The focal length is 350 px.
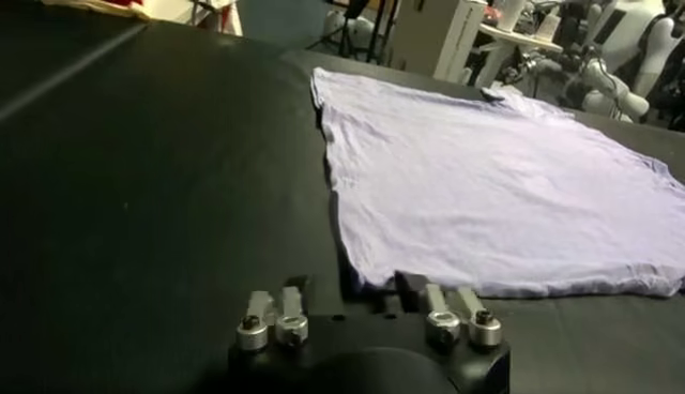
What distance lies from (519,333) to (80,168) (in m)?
0.35

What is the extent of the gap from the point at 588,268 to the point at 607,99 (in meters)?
2.02

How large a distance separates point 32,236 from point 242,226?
12.7 cm

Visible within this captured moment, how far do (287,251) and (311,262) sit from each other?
0.02 m

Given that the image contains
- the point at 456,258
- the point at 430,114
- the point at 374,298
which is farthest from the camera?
the point at 430,114

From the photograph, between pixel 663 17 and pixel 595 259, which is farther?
pixel 663 17

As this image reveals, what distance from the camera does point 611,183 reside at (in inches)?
18.37

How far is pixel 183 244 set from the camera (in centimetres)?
23.8

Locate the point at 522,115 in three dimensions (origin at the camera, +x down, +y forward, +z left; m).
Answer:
(-0.143, 0.603, -0.310)

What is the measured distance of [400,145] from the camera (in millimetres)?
416

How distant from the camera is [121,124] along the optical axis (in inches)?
12.94

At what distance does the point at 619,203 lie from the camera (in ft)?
1.40

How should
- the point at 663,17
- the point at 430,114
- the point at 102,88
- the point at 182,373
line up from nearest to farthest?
the point at 182,373 < the point at 102,88 < the point at 430,114 < the point at 663,17

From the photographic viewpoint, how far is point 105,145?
30.1cm

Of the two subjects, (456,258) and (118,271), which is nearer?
(118,271)

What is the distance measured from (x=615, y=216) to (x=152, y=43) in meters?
0.64

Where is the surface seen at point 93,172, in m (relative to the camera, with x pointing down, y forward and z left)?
(-0.020, 0.272, 0.195)

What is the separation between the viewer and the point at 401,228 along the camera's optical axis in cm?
29.7

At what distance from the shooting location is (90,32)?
47.6 centimetres

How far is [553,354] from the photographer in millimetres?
233

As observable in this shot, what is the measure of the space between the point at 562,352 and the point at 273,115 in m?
0.35

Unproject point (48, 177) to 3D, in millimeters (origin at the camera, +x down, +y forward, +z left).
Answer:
(-15, 257, 218)
